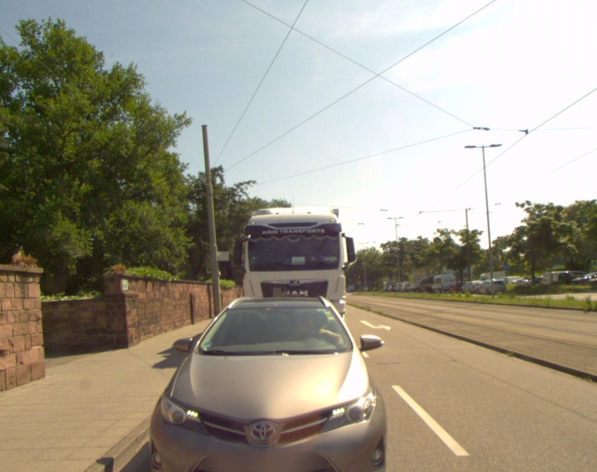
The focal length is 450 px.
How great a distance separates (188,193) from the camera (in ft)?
145

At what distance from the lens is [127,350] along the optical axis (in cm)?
1221

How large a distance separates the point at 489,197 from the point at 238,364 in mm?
28868

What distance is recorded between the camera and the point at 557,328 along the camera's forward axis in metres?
13.7

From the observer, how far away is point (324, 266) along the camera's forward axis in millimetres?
10678

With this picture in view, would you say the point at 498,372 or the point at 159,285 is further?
the point at 159,285

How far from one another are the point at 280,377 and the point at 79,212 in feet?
84.8

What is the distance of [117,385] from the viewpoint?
308 inches

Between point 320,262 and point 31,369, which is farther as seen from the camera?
point 320,262

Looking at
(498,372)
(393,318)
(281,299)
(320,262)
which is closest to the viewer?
(498,372)

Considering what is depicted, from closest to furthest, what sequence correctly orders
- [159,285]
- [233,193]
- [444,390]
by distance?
[444,390] < [159,285] < [233,193]

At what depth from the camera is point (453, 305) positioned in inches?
1133

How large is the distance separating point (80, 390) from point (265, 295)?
440cm

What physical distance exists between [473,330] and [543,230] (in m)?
30.8

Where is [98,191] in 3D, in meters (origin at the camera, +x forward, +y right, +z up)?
(33.43, -14.33, 3.04)

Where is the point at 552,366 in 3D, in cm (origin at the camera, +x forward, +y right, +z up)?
(819, 476, -244)

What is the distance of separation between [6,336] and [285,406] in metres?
6.13

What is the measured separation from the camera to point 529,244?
44208mm

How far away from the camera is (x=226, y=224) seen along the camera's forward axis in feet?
129

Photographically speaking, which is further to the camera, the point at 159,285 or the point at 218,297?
the point at 218,297

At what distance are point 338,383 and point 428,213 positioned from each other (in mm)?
23469

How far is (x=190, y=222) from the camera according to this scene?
37695 mm

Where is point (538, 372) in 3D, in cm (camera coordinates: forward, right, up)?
(817, 449, -255)
